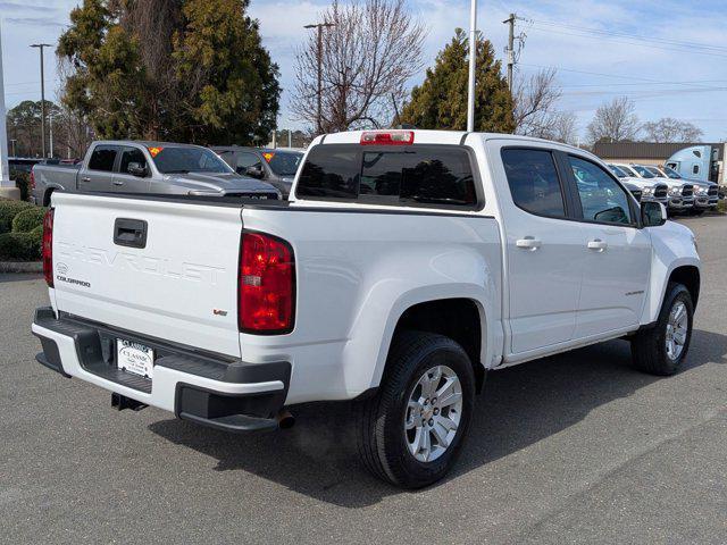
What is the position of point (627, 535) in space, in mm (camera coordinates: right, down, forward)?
(1267, 1261, 3646)

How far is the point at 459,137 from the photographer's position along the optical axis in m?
4.75

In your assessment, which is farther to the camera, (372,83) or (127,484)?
(372,83)

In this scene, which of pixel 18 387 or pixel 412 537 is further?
pixel 18 387

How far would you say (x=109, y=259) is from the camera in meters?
3.89

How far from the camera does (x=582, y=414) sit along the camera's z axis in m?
5.41

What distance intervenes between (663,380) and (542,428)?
1874 mm

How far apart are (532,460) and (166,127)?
2105 centimetres

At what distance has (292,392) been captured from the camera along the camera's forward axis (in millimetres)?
3473

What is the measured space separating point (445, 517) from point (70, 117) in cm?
3663

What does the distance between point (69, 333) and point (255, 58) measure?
21.6 metres

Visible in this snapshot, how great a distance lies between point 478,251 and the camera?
14.2 feet

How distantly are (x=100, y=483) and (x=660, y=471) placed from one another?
3133 mm

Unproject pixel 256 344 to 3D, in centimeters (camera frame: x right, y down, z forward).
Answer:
(-47, 32, 333)

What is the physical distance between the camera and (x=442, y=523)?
12.1 feet

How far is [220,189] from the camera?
12461mm

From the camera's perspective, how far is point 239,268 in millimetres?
3311

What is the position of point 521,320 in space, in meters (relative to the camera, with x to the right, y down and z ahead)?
(0.99, 0.30, 4.74)

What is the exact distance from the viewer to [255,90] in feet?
77.6

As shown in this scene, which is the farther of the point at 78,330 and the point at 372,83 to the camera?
the point at 372,83

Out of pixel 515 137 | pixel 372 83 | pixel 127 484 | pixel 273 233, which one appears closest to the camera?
pixel 273 233

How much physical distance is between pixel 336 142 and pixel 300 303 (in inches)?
90.9

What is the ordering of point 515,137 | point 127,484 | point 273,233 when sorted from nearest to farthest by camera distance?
point 273,233, point 127,484, point 515,137
